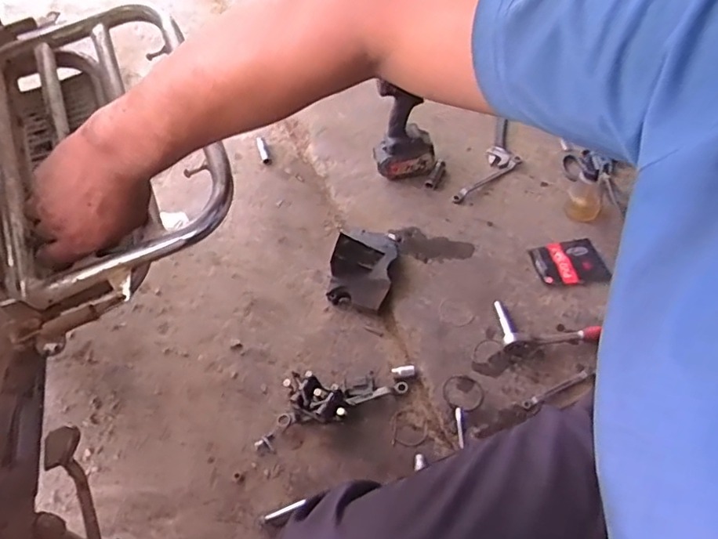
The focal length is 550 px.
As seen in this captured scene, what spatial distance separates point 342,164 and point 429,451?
67.6cm

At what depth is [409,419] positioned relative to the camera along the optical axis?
935 mm

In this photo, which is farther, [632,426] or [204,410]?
[204,410]

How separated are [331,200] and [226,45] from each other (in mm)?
853

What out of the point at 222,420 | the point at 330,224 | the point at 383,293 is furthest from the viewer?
the point at 330,224

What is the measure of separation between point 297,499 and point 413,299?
40.3cm

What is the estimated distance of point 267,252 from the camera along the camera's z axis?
114.9cm

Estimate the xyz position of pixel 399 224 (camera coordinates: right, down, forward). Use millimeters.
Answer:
(87, -97, 1191)

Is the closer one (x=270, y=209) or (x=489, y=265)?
(x=489, y=265)

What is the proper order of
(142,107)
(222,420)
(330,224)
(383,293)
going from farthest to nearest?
(330,224)
(383,293)
(222,420)
(142,107)

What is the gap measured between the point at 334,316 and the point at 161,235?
551 millimetres

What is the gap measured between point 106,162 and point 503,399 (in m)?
0.715

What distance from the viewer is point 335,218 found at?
3.960 ft

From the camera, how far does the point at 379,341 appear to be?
1.018 m

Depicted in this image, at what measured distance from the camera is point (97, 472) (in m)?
0.873

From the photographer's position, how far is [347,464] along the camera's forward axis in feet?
2.906

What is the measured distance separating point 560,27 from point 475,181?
1.017 meters

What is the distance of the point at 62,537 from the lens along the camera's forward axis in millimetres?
588

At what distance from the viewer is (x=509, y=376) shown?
3.123 feet

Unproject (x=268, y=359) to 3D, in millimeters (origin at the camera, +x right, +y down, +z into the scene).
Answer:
(-162, 161, 994)

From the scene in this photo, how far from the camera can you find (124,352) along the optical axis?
3.306ft

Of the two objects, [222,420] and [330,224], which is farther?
[330,224]

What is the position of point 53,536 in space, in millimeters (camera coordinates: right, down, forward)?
(-320, 280, 581)
